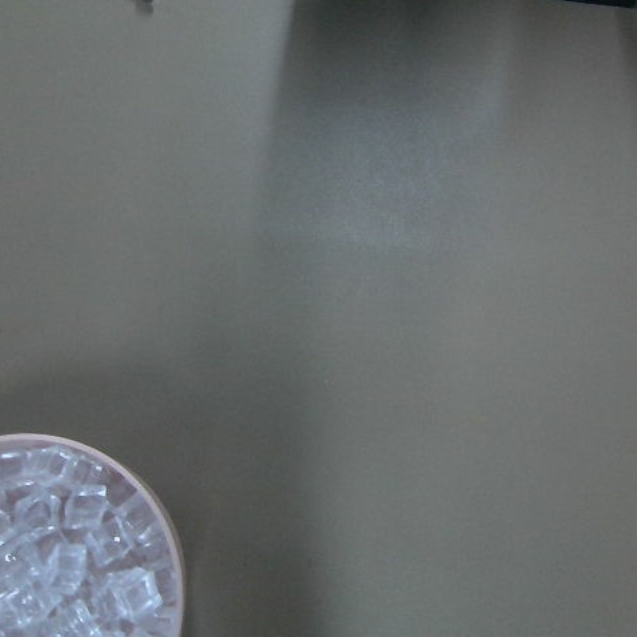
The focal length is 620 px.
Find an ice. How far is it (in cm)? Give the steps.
Location: (87, 504)
Opposite edges: (64, 507), (105, 507)
Size in pixels = 105 - 64 = 41 px
True size: about 2.7 cm
Depth = focal length * true size / size in pixels = 620 * 2.7 / 41 = 40.8 cm
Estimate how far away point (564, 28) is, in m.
0.541
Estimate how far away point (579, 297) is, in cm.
49.7
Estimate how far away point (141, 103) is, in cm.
52.0
